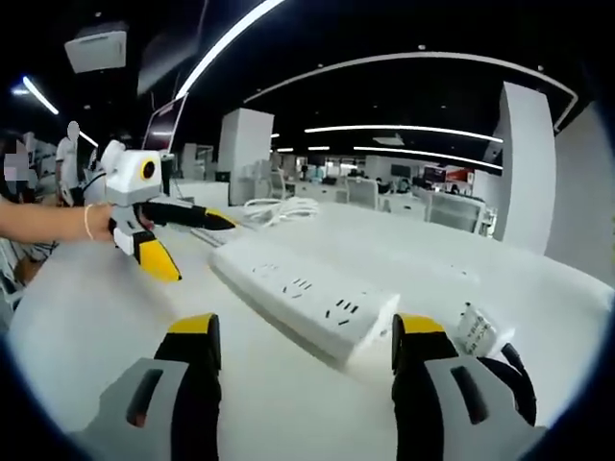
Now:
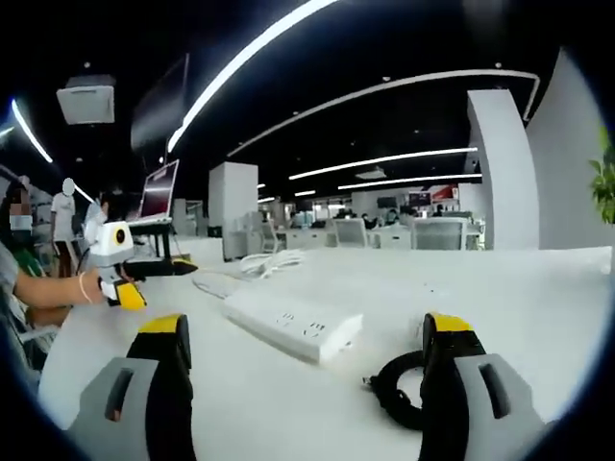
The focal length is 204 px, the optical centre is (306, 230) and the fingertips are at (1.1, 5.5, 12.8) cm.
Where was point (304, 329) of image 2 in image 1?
[326, 309]
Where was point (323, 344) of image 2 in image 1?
[361, 339]
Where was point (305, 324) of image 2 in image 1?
[328, 300]
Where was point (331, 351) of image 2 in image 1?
[364, 345]
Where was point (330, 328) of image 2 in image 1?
[367, 314]
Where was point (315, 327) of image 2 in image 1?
[344, 308]
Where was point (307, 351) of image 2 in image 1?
[327, 341]
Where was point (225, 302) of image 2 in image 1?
[218, 251]
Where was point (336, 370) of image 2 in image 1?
[363, 367]
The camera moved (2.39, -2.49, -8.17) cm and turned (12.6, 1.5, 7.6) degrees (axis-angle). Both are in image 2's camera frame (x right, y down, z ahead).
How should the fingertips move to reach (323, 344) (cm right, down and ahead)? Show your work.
Match in image 1: (361, 339)
Lens distortion: too large to triangulate
Depth by eye ≈ 18.3 cm
Right of the camera ≈ 1.8 cm
Down from the camera ≈ 11.6 cm
From the fingertips = (right, down, depth) - fingertips = (1.8, 11.6, 18.3) - (1.1, 5.5, 12.8) = (0.7, 6.1, 5.5) cm
Would closing now pinch that exact spot? no
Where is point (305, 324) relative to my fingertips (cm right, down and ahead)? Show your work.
Match in image 1: (328, 300)
Lens distortion: small
With the camera's turn undone = (328, 300) rotated by (-12.6, -1.5, -7.6) degrees = (338, 351)
Disparity in x = 338 - 305 = 33 px
Pixels from centre = 338 - 306 = 32 px
Depth = (focal length * move right - pixels from centre * move ahead) / disparity = (204 * 2.39 - 32 * (-8.17)) / 33 = (487.56 - (-261.44)) / 33 = 749 / 33 = 22.7 cm
Right of the camera ≈ -0.1 cm
Down from the camera ≈ 11.3 cm
From the fingertips = (right, down, depth) - fingertips = (-0.1, 11.3, 22.7) - (1.1, 5.5, 12.8) = (-1.2, 5.8, 9.9) cm
Would closing now pinch that exact spot? no
